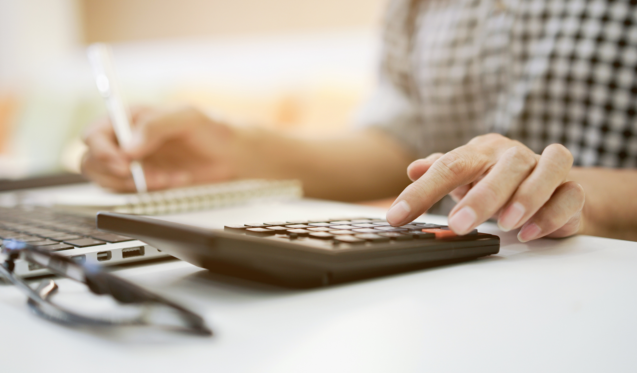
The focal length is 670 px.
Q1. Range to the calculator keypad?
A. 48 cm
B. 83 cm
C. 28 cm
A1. C

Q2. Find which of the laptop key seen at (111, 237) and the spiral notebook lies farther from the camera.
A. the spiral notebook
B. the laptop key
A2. A

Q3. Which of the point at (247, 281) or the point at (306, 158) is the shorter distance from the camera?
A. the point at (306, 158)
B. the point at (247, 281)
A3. B

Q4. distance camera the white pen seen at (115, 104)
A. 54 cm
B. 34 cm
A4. A

